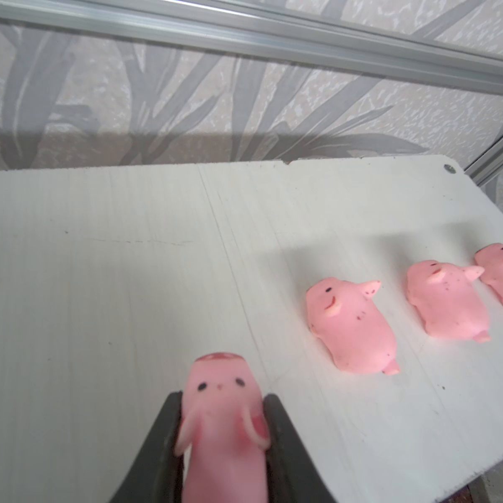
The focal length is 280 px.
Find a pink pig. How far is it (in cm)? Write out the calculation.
Location: (224, 426)
Opposite edges: (180, 427), (267, 427)
Size in pixels = 267 − 180 = 87 px
Physical size ≈ 2.4 cm
Depth = focal length × physical size / size in pixels = 280 × 2.4 / 87 = 7.7 cm
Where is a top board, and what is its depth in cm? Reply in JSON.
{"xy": [25, 309], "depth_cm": 12.2}
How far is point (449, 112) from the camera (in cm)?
44.8
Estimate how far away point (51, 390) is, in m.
0.11
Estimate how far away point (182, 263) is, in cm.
15.2
